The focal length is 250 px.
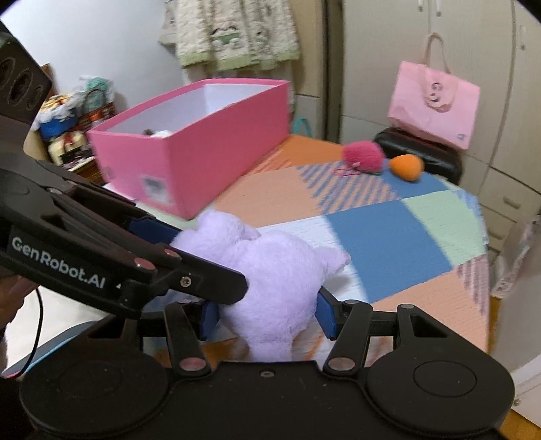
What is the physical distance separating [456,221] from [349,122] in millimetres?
855

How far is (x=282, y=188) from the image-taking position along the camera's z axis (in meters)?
0.321

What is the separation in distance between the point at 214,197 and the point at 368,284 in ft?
0.679

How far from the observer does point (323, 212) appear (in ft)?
0.925

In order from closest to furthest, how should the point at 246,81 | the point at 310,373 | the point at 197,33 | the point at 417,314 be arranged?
the point at 310,373
the point at 417,314
the point at 246,81
the point at 197,33

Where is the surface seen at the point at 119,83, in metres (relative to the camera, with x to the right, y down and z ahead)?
(-0.792, -0.823, 1.003)

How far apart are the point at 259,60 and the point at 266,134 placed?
75.2 cm

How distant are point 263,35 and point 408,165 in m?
0.917

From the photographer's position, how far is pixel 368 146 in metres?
0.331

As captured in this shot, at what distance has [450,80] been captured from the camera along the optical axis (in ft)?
1.798

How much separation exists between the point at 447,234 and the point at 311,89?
1.095m

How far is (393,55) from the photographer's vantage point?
0.659m

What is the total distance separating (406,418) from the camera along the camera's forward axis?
35 mm

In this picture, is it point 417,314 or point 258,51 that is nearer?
point 417,314

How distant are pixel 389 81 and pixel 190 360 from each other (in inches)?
40.96

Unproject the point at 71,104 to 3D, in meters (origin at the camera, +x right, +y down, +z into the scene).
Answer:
(-0.857, -0.577, 0.741)

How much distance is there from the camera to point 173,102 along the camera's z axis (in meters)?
0.402

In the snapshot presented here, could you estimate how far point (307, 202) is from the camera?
296mm

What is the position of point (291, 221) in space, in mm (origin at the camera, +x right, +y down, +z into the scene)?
(27, -16, 273)

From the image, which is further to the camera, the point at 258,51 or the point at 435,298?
the point at 258,51

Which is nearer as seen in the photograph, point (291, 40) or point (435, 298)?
point (435, 298)

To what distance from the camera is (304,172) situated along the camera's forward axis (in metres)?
0.348

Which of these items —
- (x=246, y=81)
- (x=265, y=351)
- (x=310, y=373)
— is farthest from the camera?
(x=246, y=81)
